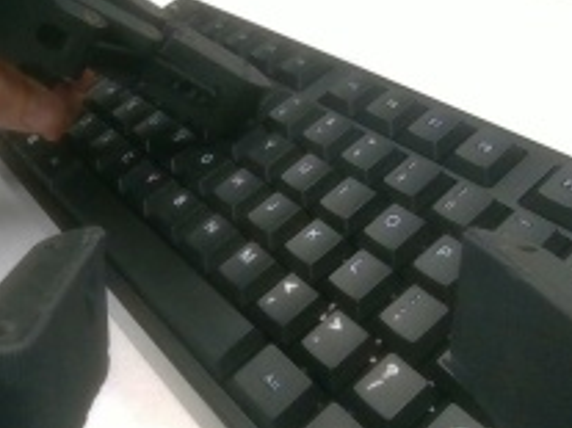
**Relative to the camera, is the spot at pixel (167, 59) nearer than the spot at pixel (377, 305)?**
no

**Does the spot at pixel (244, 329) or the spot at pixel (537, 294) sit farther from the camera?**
the spot at pixel (244, 329)

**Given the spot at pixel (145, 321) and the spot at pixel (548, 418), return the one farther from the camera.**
the spot at pixel (145, 321)

